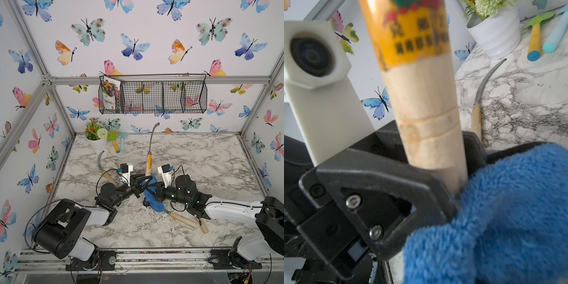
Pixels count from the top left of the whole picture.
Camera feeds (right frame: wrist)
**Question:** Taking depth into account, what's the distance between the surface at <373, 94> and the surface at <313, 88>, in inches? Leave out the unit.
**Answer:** 20.1

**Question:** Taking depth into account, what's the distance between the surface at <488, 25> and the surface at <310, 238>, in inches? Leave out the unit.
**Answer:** 18.4

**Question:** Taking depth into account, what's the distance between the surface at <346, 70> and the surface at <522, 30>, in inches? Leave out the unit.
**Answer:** 21.3

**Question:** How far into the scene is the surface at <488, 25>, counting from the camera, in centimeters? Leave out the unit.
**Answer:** 36.8

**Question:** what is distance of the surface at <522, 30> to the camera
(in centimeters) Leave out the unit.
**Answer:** 43.8

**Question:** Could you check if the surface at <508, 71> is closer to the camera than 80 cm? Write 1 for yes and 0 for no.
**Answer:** 1

